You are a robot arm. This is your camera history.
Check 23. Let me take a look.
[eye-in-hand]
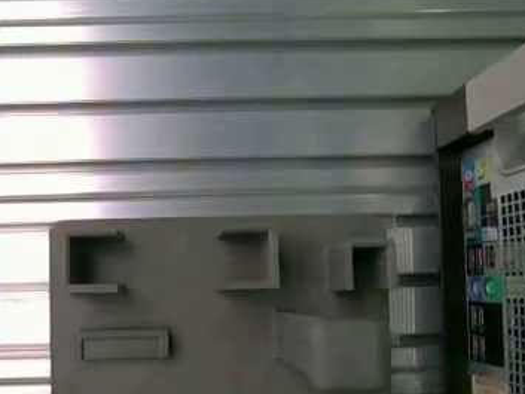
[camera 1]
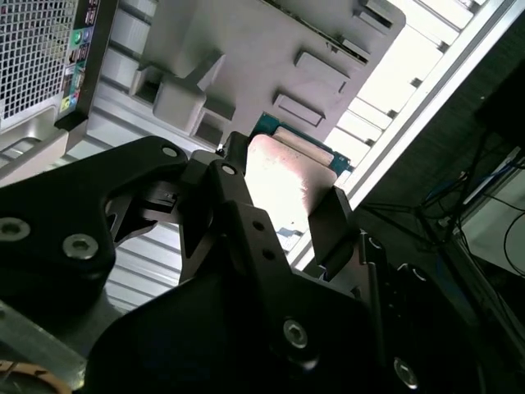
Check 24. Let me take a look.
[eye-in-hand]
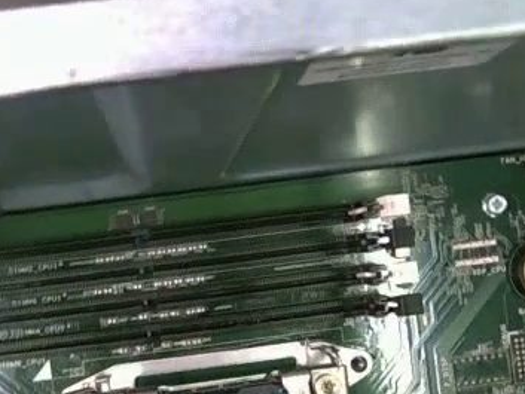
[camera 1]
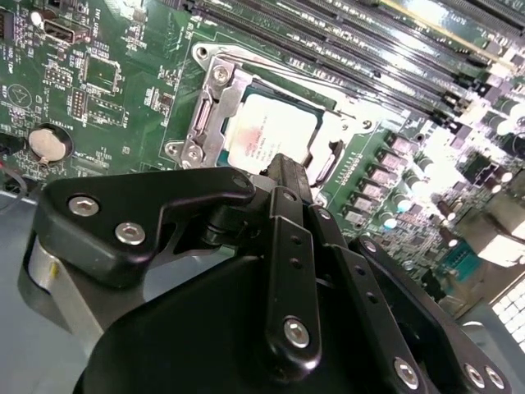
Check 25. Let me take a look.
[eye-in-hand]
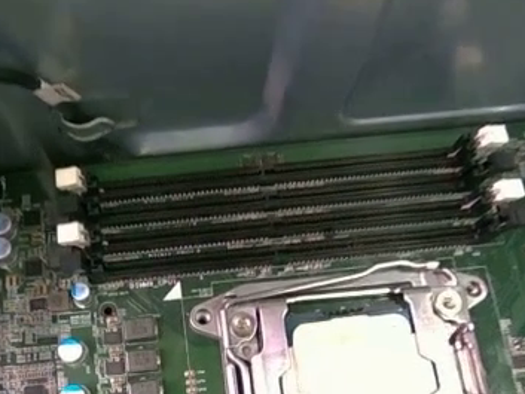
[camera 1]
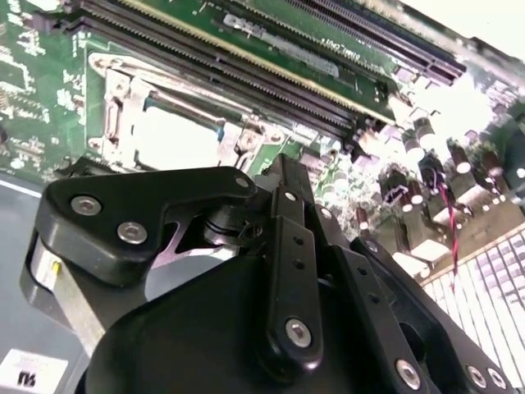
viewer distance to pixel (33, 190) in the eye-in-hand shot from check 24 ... 17 centimeters
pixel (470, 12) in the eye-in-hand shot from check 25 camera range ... 18 centimeters
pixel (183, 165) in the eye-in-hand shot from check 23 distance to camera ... 39 centimeters
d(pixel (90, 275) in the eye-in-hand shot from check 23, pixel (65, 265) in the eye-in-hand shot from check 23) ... 4 centimeters
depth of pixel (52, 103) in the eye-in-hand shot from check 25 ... 18 centimeters
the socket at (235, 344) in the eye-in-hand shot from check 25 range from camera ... 19 centimeters
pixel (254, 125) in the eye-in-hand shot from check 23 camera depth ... 40 centimeters
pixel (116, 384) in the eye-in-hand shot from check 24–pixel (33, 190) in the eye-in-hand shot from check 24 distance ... 7 centimeters
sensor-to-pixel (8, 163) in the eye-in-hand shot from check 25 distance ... 21 centimeters
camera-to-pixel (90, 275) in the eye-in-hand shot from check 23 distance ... 36 centimeters
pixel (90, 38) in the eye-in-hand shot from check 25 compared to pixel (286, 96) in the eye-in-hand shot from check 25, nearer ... Pixel (90, 38) in the eye-in-hand shot from check 25
